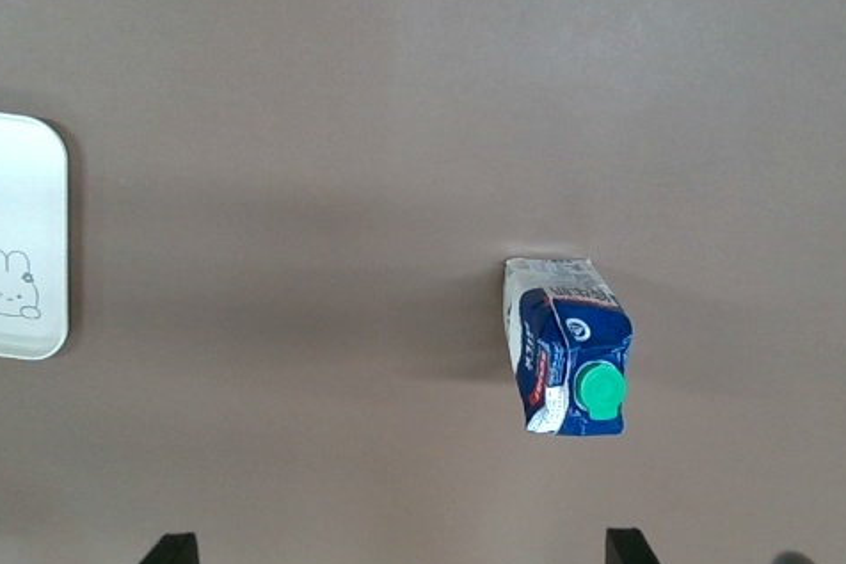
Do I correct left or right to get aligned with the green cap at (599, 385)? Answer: right
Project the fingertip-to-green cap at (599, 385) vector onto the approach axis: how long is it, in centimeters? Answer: 25.6
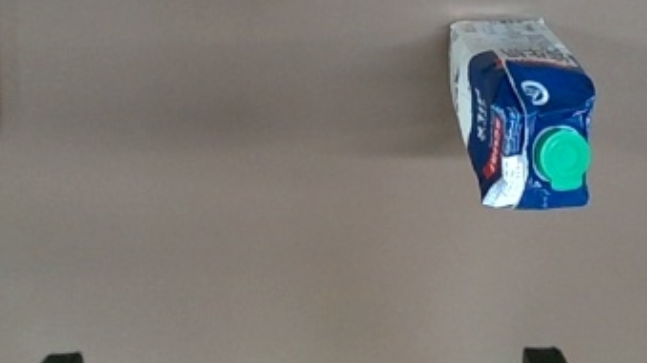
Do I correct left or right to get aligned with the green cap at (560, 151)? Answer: right
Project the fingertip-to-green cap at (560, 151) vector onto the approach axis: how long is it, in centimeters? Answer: 25.3
